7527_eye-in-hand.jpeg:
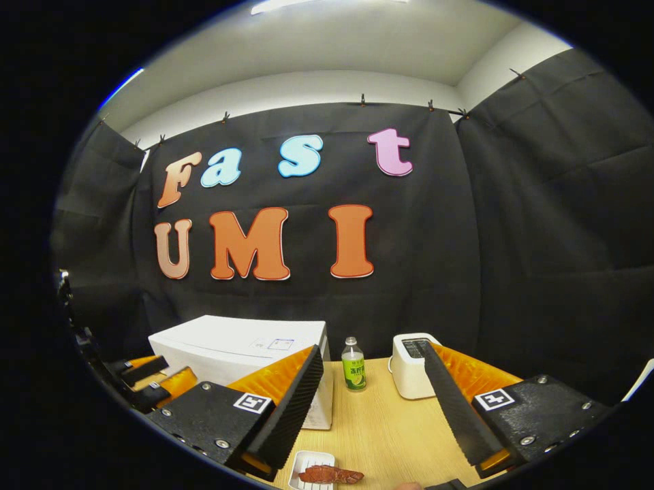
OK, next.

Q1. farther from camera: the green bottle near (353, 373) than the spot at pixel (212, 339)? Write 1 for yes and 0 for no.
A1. 1

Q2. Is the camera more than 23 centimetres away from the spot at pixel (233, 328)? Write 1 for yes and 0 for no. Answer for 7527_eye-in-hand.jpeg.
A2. 1

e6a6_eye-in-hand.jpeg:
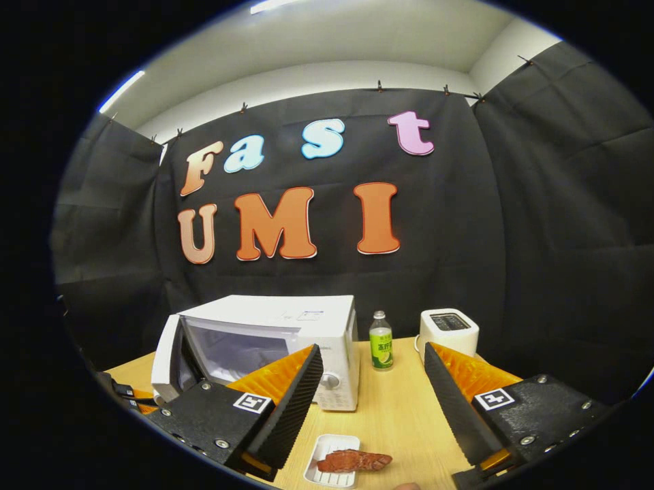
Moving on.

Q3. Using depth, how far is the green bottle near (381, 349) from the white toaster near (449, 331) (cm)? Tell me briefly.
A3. Looks like 19.4 centimetres.

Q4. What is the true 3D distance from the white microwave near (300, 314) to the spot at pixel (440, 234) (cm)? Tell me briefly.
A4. Around 61.7 centimetres.

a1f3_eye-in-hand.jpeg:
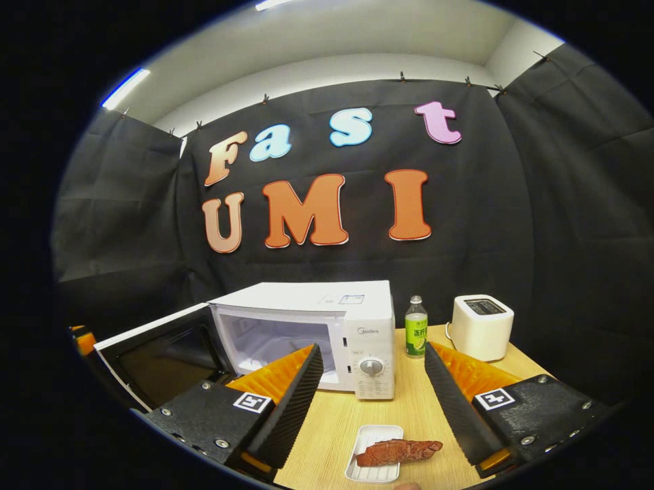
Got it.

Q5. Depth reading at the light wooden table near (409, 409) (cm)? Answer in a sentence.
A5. The camera is 28.9 centimetres from the light wooden table near (409, 409).

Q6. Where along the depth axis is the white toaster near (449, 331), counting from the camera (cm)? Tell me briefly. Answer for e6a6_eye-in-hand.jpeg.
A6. Around 40.3 centimetres.

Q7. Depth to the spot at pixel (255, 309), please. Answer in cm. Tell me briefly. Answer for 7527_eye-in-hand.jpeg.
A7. Roughly 82.5 centimetres.

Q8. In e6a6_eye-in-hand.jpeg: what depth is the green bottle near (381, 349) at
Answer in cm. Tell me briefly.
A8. Somewhere near 50.7 centimetres.

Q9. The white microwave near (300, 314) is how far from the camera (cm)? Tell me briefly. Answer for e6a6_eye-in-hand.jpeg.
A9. Maybe 44.9 centimetres.

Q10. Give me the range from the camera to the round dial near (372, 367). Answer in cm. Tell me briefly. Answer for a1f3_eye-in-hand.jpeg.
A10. Roughly 31.5 centimetres.

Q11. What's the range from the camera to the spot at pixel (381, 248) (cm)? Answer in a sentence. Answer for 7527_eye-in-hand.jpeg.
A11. The spot at pixel (381, 248) sits about 80.4 centimetres away.

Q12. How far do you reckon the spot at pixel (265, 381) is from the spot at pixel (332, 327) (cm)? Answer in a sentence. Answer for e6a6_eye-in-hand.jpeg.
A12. It's about 27.8 centimetres.

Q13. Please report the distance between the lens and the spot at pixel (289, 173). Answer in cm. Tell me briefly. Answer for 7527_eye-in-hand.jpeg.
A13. Somewhere near 86.7 centimetres.

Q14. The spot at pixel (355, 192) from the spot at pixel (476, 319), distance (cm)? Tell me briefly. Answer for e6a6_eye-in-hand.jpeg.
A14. 78.4 centimetres

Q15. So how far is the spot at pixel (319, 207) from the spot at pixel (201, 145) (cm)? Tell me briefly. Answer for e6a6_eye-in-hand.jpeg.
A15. Roughly 87.0 centimetres.

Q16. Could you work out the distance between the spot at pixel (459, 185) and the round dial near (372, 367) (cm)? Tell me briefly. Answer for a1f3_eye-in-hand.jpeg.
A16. Around 77.6 centimetres.

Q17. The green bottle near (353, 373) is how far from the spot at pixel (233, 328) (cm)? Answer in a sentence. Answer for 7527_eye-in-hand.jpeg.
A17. It's about 35.2 centimetres.

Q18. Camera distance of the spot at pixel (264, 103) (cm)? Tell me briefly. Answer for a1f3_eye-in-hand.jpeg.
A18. Roughly 94.2 centimetres.

